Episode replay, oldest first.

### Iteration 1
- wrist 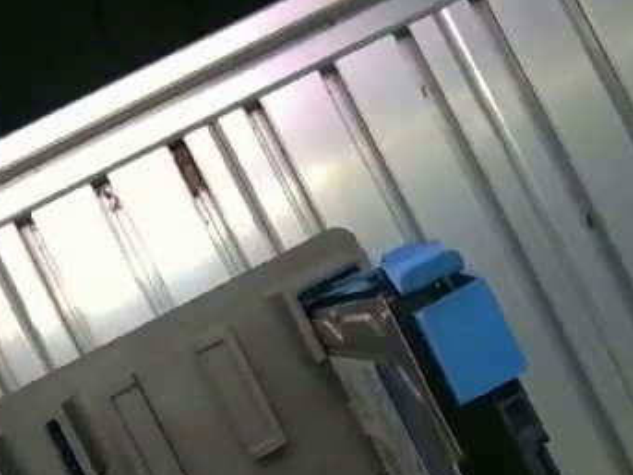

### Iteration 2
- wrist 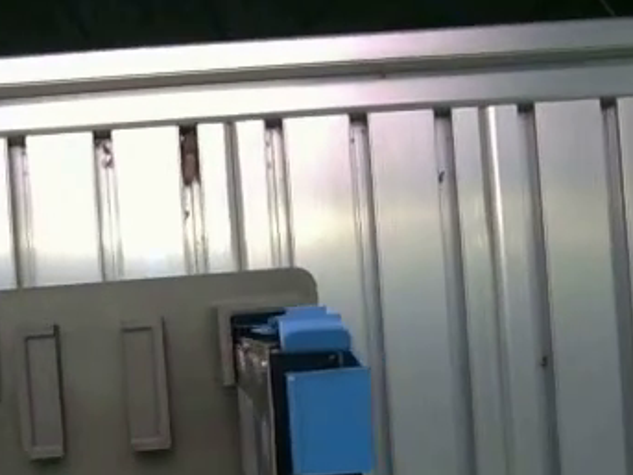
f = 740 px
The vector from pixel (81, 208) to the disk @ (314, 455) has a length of 20 centimetres.
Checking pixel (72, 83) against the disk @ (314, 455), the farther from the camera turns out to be pixel (72, 83).
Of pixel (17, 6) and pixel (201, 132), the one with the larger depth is pixel (17, 6).
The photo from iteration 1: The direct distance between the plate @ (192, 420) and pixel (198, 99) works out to 15 centimetres.
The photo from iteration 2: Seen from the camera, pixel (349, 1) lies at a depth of 124 centimetres.
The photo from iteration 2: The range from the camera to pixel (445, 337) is 35 centimetres.
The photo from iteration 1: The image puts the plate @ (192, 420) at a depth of 32 centimetres.
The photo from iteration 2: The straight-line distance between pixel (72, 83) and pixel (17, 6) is 94 centimetres.
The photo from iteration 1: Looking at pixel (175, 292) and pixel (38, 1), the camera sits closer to pixel (175, 292).
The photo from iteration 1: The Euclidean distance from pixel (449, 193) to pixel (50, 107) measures 95 centimetres.
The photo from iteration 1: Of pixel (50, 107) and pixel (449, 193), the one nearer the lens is pixel (449, 193).
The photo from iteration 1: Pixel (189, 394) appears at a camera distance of 32 centimetres.
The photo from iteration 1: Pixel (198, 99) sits 35 centimetres from the camera.
